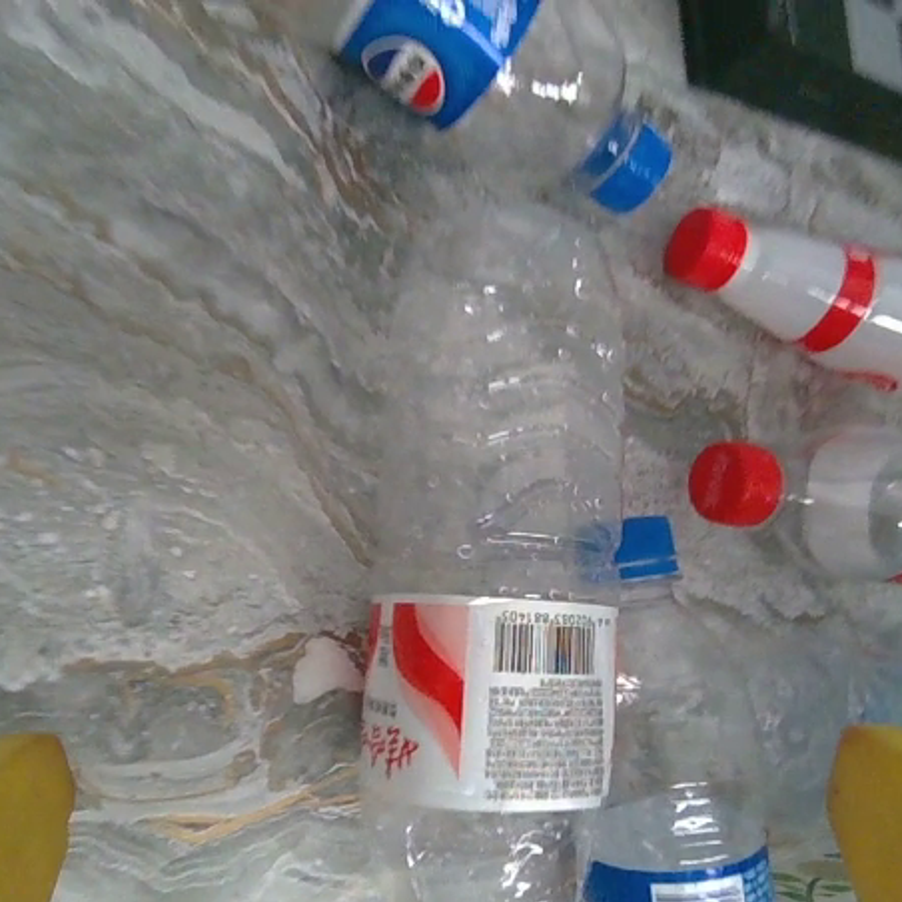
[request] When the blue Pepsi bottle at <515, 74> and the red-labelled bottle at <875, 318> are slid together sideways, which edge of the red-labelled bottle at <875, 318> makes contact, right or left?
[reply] left
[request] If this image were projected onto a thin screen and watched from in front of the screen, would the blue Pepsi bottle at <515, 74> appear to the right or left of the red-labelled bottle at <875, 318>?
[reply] left
